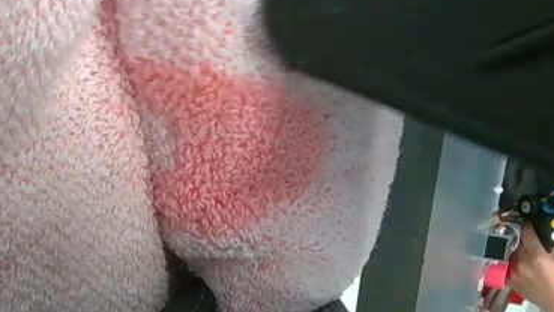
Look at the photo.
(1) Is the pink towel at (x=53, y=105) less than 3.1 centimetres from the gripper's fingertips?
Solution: No
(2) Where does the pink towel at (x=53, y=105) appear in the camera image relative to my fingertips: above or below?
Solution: Above
